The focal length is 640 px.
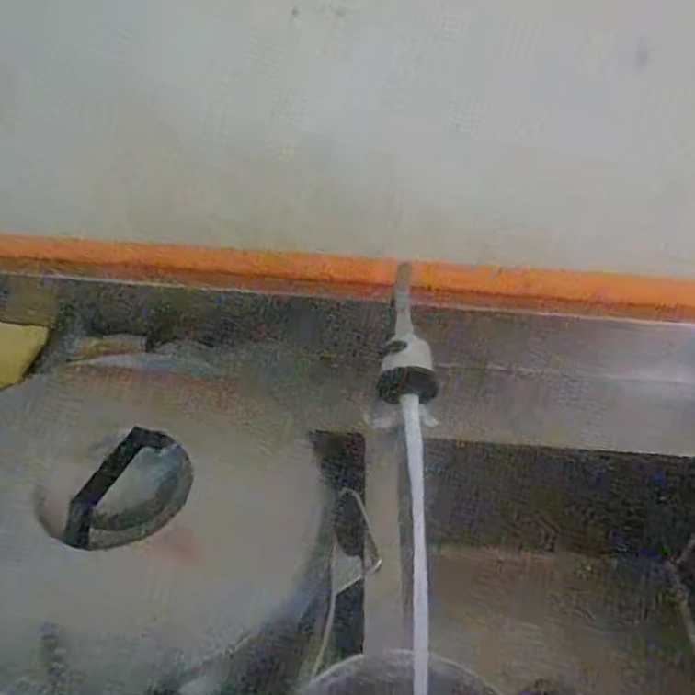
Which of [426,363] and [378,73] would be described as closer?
[426,363]

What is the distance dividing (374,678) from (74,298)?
2.091ft

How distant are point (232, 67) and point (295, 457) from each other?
18.91 inches

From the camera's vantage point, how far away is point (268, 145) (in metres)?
0.810

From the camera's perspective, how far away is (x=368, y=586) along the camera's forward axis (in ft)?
2.287

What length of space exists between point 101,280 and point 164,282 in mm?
83

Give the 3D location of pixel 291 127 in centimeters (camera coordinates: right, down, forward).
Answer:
(-7.0, -27.9, 80.4)

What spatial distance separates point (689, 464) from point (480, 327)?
1.114 ft

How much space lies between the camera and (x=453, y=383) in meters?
0.968

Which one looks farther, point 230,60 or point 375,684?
point 230,60

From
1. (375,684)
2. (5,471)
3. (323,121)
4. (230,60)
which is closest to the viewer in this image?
(375,684)

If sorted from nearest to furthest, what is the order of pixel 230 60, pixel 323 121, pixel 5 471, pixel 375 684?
1. pixel 375 684
2. pixel 5 471
3. pixel 230 60
4. pixel 323 121

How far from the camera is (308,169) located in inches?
32.88

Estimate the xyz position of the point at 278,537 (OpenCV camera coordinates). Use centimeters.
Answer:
(-8.4, 22.9, 76.7)

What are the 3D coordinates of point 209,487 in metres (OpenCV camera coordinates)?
(-0.177, 0.180, 0.813)

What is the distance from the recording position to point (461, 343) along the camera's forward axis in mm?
960

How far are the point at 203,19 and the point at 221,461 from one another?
0.526m

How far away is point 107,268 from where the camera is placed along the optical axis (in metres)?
0.858

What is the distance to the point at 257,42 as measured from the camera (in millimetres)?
740

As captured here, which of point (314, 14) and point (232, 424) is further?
point (232, 424)

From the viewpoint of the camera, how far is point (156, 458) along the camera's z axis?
0.667m

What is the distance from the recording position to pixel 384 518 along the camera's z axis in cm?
74.3

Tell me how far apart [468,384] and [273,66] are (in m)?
0.521
